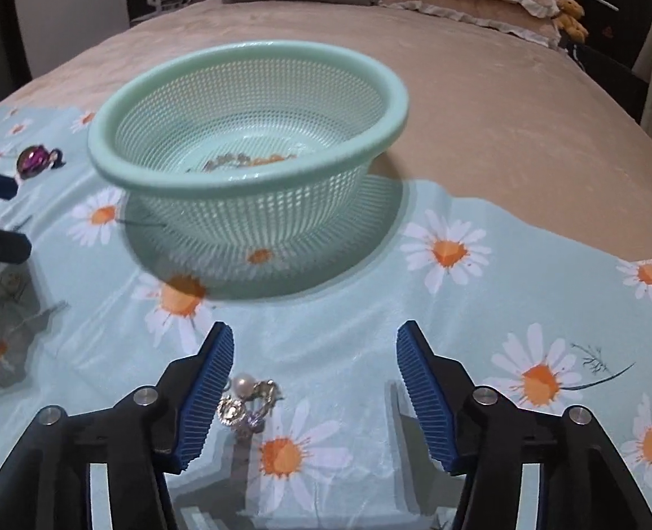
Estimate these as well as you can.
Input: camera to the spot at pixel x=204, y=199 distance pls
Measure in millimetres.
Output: 137 mm
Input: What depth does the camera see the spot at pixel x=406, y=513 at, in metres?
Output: 0.116 m
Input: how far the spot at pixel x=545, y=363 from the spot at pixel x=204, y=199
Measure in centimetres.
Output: 18.7 cm
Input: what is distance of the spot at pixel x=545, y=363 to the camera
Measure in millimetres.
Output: 153 mm
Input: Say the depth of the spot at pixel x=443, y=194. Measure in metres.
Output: 0.232 m
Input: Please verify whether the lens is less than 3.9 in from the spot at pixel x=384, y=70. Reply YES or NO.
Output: NO
